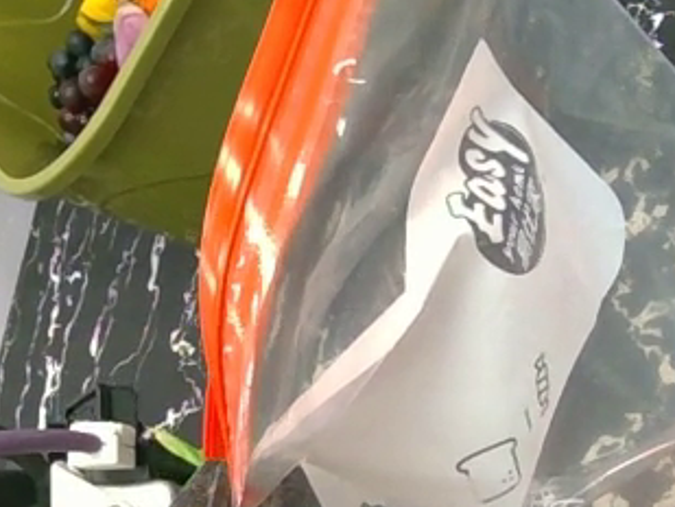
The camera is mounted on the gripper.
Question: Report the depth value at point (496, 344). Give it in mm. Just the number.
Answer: 158

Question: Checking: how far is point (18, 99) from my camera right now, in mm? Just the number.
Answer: 731

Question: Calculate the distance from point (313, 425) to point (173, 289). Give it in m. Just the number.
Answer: 0.54

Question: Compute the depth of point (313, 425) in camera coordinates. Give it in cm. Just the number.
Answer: 14

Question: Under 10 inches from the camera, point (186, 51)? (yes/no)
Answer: No.

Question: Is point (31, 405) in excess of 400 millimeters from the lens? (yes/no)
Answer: Yes.

